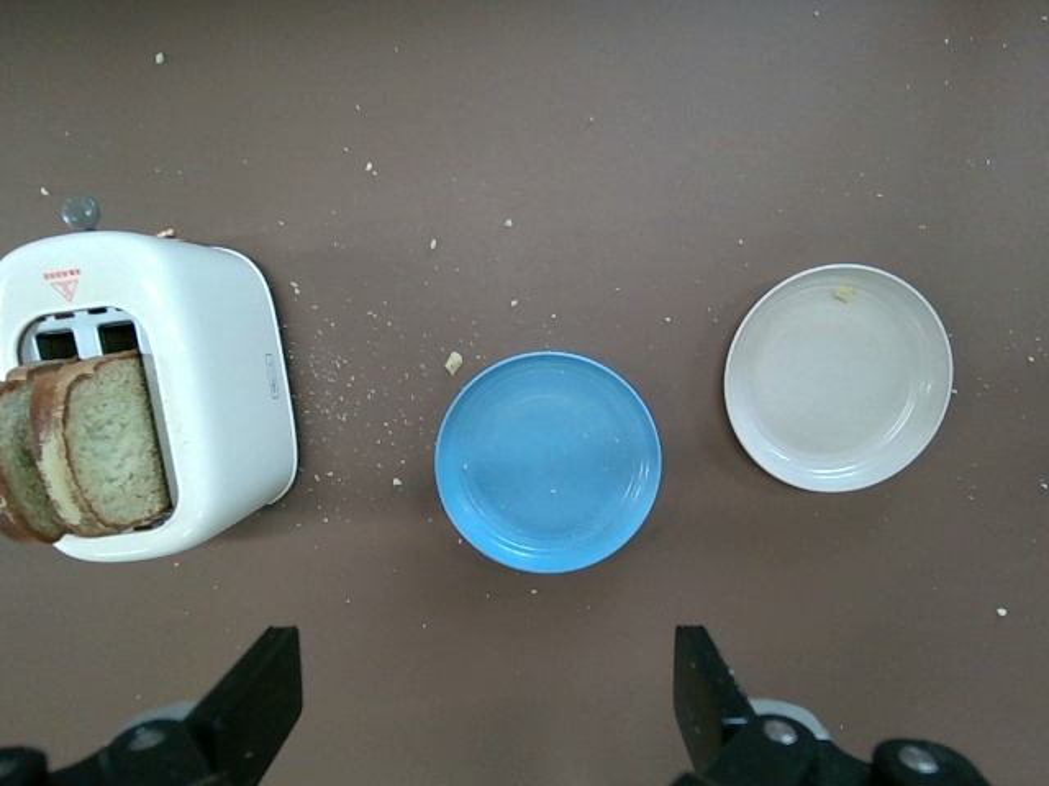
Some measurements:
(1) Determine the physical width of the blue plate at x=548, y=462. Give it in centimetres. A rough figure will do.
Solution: Roughly 20cm.
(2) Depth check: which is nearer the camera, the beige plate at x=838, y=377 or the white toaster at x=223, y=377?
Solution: The white toaster.
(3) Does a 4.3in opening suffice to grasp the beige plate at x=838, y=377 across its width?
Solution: Nope.
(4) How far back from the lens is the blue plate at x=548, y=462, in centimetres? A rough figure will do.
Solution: Roughly 57cm.
